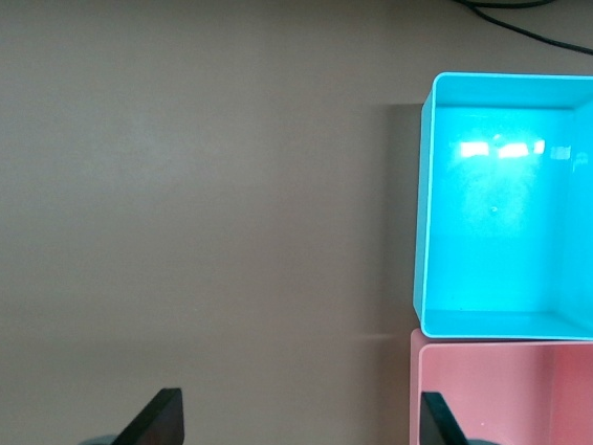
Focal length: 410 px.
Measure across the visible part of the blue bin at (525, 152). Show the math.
Real size ≈ 32.1 cm
Edge pixels: (517, 337), (530, 76)
Apparent size = √((530 − 517)² + (337 − 76)²) = 261 px
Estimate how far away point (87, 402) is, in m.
0.614
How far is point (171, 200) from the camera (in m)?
0.584
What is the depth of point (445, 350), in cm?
60.8
